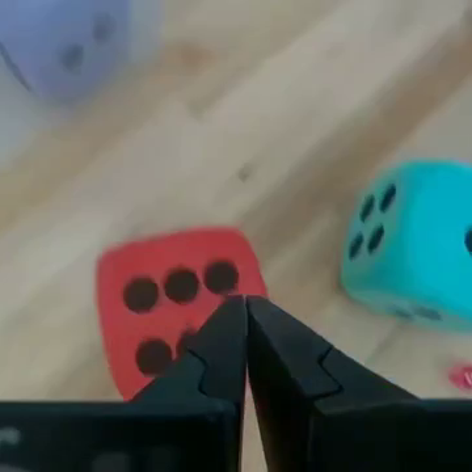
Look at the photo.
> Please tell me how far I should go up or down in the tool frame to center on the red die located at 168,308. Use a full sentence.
For the arm to point straight at the red die located at 168,308, its up/down shift in the end effector's frame is 40 millimeters down.
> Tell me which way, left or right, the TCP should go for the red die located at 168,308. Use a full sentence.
To bring the tool in line with the red die located at 168,308, nudge it left.
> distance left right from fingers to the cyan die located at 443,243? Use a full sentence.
Measured left/right from the fingertips, the cyan die located at 443,243 sits 108 millimeters right.
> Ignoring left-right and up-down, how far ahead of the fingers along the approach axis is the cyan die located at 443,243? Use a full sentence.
The approach-axis offset between the TCP and the cyan die located at 443,243 is 103 millimeters.
